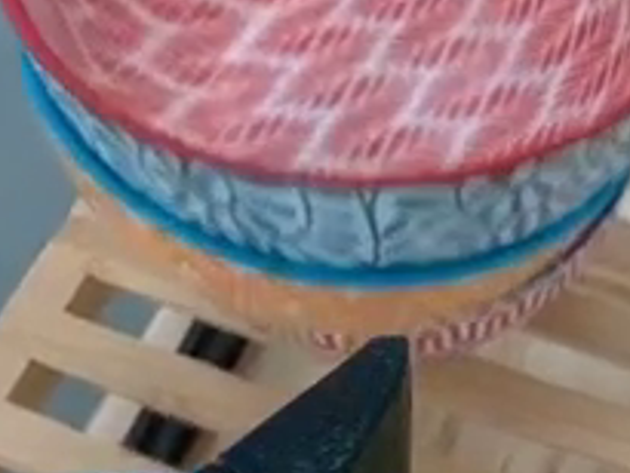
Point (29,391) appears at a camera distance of 277 millimeters.
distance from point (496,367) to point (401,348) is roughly 162 millimeters
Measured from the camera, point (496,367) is 256 millimeters away.
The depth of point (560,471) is 242 millimeters.
